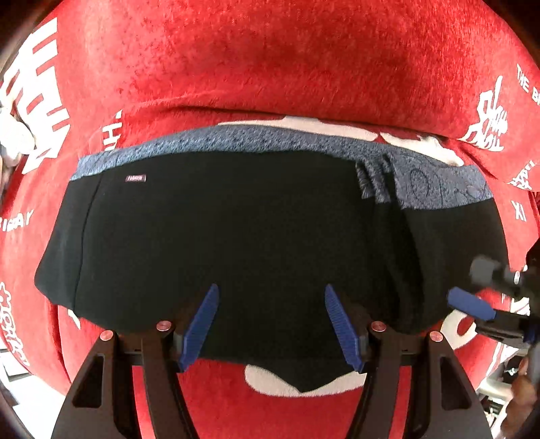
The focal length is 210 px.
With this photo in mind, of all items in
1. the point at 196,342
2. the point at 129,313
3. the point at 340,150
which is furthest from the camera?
the point at 340,150

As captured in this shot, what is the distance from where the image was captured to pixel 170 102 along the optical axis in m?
0.228

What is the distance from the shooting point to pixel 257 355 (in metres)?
0.140

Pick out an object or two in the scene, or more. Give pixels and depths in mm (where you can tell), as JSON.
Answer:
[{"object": "pants", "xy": [236, 236], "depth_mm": 168}, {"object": "red blanket", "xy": [270, 61]}]

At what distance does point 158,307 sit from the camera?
0.477ft

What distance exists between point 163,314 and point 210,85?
279 millimetres

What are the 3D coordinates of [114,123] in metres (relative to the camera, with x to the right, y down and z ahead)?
(-0.250, -0.170, 0.232)

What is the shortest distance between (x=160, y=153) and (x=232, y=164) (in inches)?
3.13

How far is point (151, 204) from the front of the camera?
0.172 metres

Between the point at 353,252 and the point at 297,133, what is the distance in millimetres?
130

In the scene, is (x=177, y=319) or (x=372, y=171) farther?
(x=372, y=171)

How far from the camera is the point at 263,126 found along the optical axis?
19.6cm

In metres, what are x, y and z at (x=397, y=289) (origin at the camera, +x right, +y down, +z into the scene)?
(0.108, 0.052, 0.148)

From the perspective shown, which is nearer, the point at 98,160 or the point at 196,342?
the point at 196,342

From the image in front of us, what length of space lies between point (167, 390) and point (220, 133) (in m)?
0.206

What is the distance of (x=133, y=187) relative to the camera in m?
0.175

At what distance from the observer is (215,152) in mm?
191

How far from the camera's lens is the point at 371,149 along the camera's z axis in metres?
0.195
